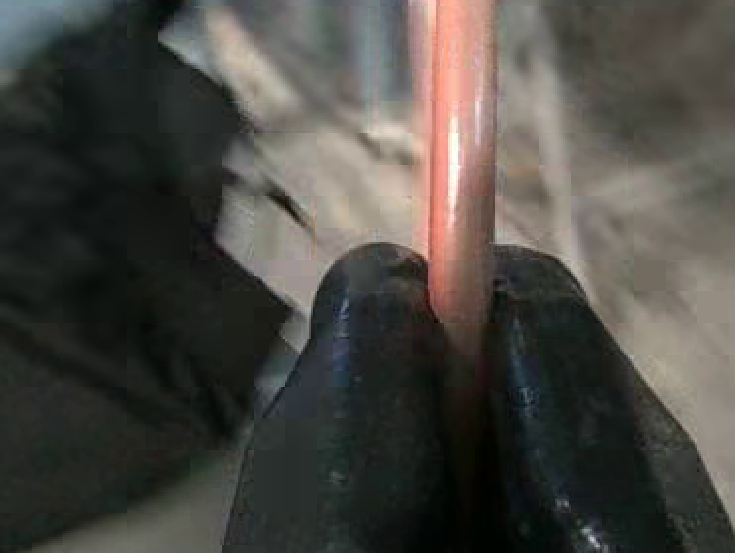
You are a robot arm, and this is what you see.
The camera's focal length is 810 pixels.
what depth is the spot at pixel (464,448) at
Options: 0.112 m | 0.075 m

0.075 m

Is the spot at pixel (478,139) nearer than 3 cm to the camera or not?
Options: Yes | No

No

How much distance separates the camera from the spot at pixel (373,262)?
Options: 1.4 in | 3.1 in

3.1 in

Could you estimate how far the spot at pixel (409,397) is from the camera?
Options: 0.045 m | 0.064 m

0.064 m

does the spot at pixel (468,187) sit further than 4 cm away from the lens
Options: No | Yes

Yes

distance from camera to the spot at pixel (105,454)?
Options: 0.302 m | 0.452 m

0.302 m

